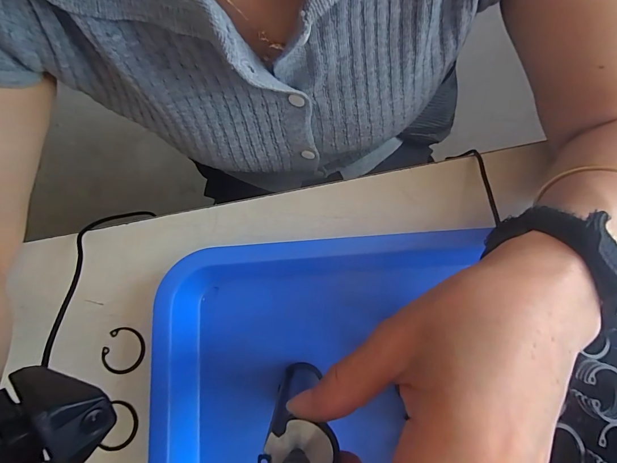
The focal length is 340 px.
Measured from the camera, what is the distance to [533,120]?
96.9 cm

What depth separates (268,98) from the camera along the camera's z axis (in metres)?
0.23

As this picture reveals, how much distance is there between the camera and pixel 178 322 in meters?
0.25

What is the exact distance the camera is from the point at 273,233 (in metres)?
0.30

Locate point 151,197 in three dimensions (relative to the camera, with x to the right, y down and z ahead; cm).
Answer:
(-54.6, -11.7, 116.5)

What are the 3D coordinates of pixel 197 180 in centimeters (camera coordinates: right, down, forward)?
(-36.0, -16.4, 108.2)

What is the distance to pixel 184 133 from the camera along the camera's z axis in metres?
0.25

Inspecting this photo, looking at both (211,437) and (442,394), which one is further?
(211,437)

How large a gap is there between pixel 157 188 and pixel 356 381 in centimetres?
120.7

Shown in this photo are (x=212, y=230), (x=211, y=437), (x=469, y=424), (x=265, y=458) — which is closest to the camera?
(x=469, y=424)

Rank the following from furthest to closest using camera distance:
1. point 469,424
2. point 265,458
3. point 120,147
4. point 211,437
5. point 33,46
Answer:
point 120,147, point 211,437, point 33,46, point 265,458, point 469,424

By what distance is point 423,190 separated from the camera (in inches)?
11.74

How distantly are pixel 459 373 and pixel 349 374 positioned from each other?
0.153ft

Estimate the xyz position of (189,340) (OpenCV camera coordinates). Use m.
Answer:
(-0.092, 0.084, 0.259)

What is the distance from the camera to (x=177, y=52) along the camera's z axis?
0.636 feet

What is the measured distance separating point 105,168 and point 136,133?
16.9 centimetres

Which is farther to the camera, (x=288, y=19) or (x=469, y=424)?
(x=288, y=19)

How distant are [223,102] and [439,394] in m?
0.21

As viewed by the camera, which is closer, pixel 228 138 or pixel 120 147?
pixel 228 138

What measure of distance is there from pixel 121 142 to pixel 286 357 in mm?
1079

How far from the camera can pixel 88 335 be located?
0.28 m

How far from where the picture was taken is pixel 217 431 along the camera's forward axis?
25.4 cm
